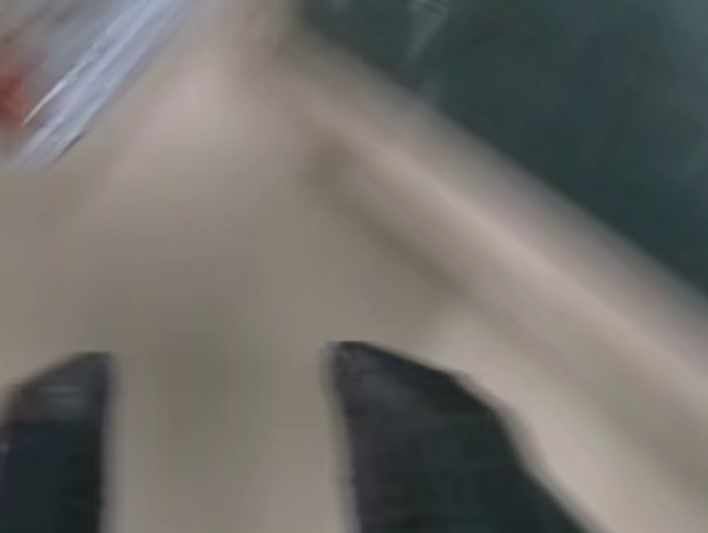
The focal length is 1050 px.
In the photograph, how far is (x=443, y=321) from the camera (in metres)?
0.337

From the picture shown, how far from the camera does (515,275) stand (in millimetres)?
307

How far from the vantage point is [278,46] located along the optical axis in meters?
0.382

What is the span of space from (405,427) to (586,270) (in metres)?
0.231

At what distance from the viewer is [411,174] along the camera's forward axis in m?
0.339

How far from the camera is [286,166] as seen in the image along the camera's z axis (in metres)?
0.402

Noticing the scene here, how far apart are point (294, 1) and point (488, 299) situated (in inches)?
5.10

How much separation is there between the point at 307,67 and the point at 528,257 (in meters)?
0.121

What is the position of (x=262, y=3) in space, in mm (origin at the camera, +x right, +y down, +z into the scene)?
(-33, -93, 374)

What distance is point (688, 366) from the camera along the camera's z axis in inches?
10.76

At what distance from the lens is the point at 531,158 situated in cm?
31.5

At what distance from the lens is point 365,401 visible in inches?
3.40

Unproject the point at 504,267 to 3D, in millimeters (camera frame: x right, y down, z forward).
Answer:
(41, 1, 309)

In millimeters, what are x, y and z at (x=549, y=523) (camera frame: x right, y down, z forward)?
(13, 17, 72)

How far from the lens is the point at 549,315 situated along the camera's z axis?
302mm
